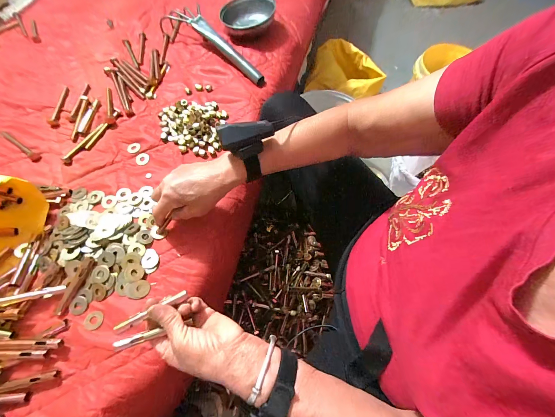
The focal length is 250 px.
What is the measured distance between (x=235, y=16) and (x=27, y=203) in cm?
63.4

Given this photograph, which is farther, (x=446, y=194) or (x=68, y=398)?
(x=68, y=398)

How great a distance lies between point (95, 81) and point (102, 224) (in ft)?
1.157

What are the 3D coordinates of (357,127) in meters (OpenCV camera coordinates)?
(0.111, -0.113, 0.341)

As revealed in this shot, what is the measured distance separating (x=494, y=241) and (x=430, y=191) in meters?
0.101

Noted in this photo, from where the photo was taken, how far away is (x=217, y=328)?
0.291 m

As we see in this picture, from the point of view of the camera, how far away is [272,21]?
600 mm

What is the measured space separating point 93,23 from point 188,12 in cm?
26.2

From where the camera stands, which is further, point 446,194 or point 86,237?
point 86,237

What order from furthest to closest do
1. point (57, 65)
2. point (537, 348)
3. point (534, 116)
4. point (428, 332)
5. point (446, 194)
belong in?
point (57, 65) → point (446, 194) → point (428, 332) → point (534, 116) → point (537, 348)

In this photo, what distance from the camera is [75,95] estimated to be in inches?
20.17

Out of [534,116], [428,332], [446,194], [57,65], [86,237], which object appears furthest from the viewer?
[57,65]

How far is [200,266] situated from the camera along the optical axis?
38.0cm

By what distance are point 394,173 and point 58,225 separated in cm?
61.8

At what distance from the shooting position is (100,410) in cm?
29.4

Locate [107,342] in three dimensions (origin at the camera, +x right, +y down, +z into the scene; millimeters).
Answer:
(-230, 181, 332)

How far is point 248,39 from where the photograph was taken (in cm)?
61.9

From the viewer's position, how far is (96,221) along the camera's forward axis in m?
0.388

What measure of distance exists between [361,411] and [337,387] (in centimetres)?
3.1

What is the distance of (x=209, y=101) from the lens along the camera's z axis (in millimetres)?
529

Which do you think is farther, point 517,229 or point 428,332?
point 428,332

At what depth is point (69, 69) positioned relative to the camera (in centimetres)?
54.7

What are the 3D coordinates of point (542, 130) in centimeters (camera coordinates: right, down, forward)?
(18.9, -5.6, 17.5)
